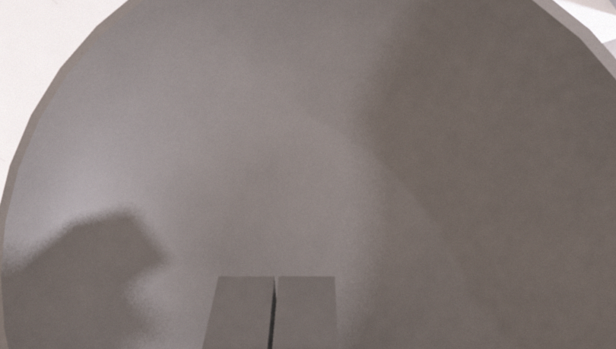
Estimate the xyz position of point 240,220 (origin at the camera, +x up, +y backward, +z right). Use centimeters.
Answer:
(-1.6, -15.2, -2.3)

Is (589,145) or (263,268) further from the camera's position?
(263,268)

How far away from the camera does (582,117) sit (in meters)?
0.115

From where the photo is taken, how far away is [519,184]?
13.2cm

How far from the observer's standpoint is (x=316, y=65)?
5.63 inches

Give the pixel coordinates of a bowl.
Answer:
[324, 172]

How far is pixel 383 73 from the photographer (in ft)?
0.460

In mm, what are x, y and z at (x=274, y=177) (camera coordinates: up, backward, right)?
(-1, -151, -11)

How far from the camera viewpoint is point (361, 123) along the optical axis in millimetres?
148

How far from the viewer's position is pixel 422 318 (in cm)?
14.2

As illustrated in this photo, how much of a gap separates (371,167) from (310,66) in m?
0.038

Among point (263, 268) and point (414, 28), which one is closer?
point (414, 28)

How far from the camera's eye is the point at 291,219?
15.0cm

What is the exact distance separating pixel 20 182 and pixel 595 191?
156mm

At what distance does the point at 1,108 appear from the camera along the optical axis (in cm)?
17.2

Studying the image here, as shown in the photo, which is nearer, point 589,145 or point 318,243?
point 589,145

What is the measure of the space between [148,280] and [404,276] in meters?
0.085
